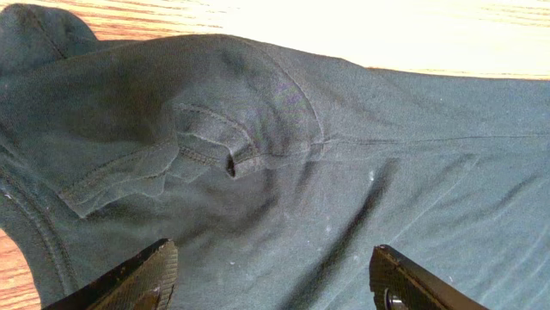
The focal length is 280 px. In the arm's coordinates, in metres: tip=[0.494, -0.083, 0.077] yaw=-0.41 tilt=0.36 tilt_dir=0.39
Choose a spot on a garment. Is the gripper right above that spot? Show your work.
Garment: pixel (245, 147)
Where the gripper would land: (240, 184)
Gap right in the picture ≈ 0.003 m
Gap up in the picture ≈ 0.022 m
Picture right, in the arm's axes = (cos(yaw), sin(yaw)) = (cos(-0.41), sin(-0.41)) = (0.917, -0.399)
Picture up, in the arm's axes = (-sin(yaw), cos(yaw)) = (0.399, 0.917)
Move = gap right × picture right + gap up × picture up = 0.003 × (0.917, -0.399) + 0.022 × (0.399, 0.917) = (0.012, 0.019) m
Target = tip + move = (0.494, -0.083) + (0.012, 0.019) = (0.506, -0.064) m
Distance to move = √(0.012² + 0.019²) = 0.022 m
Lined up (within 0.02 m)? 0.022 ≥ 0.02, so no
